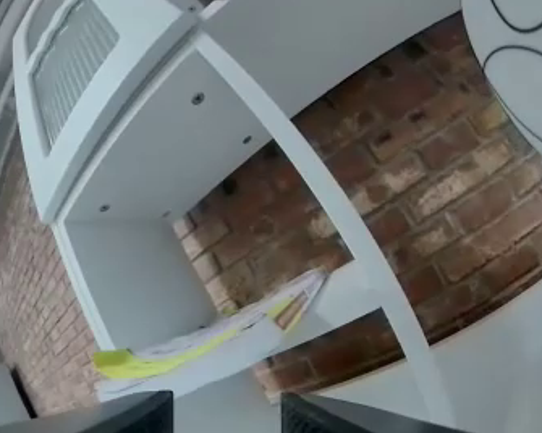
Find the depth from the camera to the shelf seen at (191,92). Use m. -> 0.236 metres
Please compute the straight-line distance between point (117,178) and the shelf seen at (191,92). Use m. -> 0.133 metres
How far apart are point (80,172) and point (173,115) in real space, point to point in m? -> 0.128 metres
